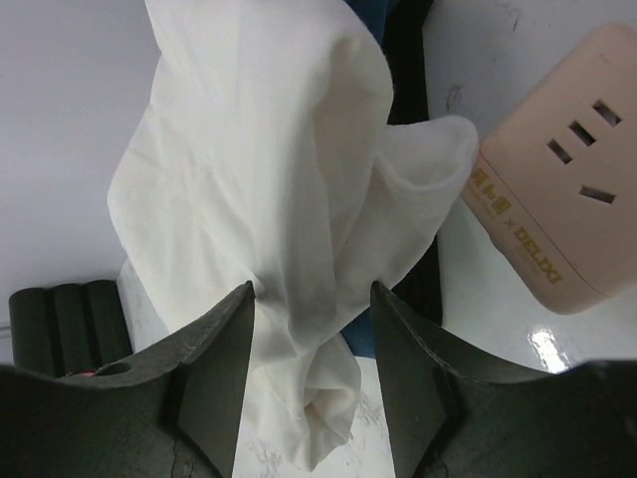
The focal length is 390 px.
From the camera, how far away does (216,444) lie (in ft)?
0.302

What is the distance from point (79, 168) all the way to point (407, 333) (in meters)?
0.480

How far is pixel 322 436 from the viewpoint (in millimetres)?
184

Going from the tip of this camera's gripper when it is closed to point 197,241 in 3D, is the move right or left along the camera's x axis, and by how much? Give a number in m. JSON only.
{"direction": "left", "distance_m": 0.057}

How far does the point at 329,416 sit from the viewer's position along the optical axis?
0.184 metres

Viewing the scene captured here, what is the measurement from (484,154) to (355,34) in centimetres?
5.5

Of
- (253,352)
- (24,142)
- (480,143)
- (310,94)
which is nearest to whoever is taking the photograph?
(310,94)

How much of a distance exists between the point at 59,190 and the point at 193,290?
0.391m

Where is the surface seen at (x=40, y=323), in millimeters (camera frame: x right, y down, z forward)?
(-506, 152, 705)

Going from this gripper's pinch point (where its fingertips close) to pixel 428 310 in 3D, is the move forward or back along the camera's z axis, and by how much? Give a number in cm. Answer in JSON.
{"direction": "forward", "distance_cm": 4.6}

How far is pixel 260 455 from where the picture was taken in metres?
0.369

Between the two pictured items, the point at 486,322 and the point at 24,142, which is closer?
the point at 486,322

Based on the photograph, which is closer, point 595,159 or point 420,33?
point 595,159

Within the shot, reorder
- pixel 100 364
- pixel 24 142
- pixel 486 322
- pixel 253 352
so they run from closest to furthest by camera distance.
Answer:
pixel 253 352 → pixel 486 322 → pixel 24 142 → pixel 100 364

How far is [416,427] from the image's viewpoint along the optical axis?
0.272ft

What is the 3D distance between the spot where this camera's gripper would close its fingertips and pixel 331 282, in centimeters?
2.5

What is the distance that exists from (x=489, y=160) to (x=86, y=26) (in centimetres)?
32.6

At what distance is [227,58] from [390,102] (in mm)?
68

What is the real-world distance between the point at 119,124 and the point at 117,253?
37.3 centimetres

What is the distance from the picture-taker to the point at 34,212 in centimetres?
50.4

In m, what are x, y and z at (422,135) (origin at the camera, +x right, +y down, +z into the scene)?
(0.033, -0.032, 0.120)

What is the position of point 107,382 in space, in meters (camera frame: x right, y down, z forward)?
(-0.033, 0.023, 0.061)

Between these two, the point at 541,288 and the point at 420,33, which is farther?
the point at 420,33

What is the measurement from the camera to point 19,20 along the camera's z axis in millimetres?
279

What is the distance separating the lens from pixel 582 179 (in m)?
0.097

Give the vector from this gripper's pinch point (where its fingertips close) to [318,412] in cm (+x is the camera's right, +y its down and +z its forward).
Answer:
(0.3, 6.2, 3.6)

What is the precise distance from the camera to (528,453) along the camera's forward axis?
0.151 feet
